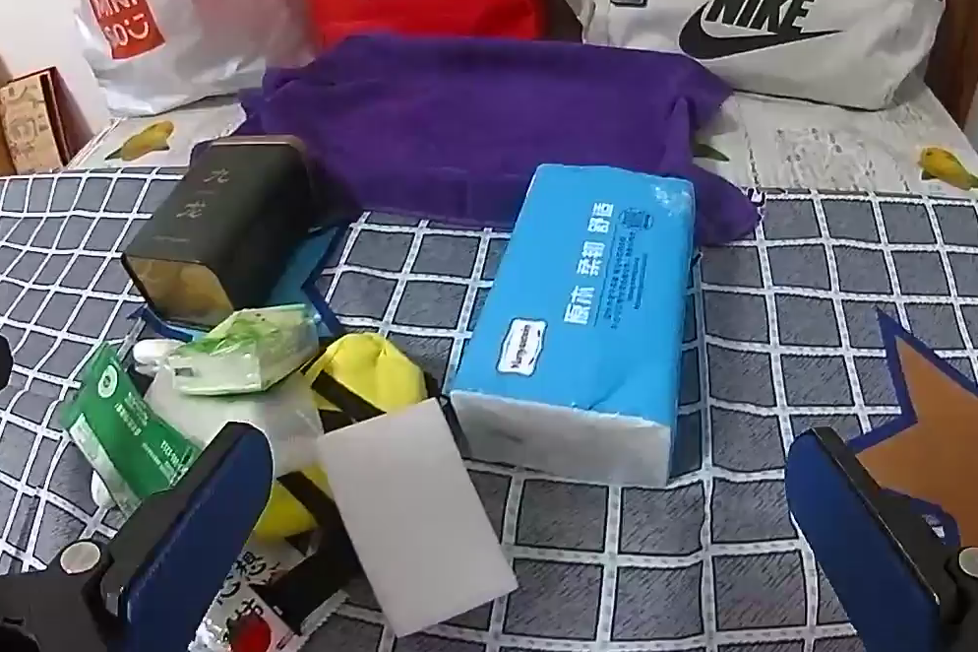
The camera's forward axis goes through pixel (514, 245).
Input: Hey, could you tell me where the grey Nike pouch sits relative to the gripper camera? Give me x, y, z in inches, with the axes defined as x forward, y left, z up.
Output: (17.6, -8.5, 8.3)
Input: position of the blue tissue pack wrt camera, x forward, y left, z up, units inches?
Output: (9.0, -0.6, -1.8)
